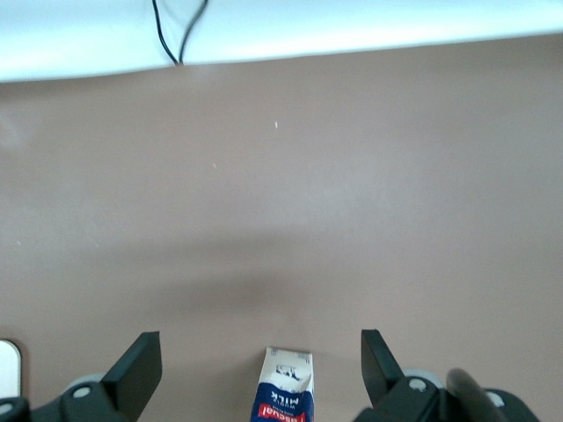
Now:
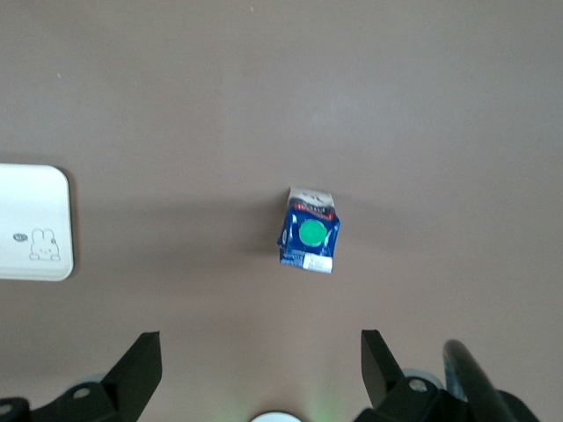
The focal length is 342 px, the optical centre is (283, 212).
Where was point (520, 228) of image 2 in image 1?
[538, 381]
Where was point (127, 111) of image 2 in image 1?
[88, 275]
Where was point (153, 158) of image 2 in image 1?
[116, 324]
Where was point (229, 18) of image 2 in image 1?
[193, 177]
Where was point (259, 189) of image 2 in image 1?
[233, 352]
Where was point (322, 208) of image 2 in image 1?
[295, 398]
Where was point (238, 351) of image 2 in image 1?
out of view
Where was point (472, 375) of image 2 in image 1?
on the gripper
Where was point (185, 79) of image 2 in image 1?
[149, 239]
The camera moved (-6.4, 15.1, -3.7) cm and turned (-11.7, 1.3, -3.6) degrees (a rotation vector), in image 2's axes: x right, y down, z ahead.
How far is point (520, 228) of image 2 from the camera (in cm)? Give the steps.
Same point in image 1: (538, 381)
Lens distortion: small
Corrected for the turn = (538, 381) rotated by (11.7, -1.3, 3.6) degrees = (499, 313)
Disparity in y = 313 - 228 = 85 px
Pixels from centre = 313 - 212 = 101 px
Depth = (focal length · move down - pixels from centre · move ahead) / disparity = (342 · 15.1 - 101 · (-3.7)) / 85 = (5164.2 - (-373.7)) / 85 = 5537.9 / 85 = 65.2 cm
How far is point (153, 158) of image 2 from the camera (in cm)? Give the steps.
Same point in image 1: (116, 324)
Lens distortion: small
Corrected for the turn = (116, 324) rotated by (11.7, -1.3, 3.6) degrees = (109, 241)
Disparity in y = 241 - 158 = 83 px
Pixels from centre = 241 - 212 = 29 px
Depth = (focal length · move down - pixels from centre · move ahead) / disparity = (342 · 15.1 - 29 · (-3.7)) / 83 = (5164.2 - (-107.3)) / 83 = 5271.5 / 83 = 63.5 cm
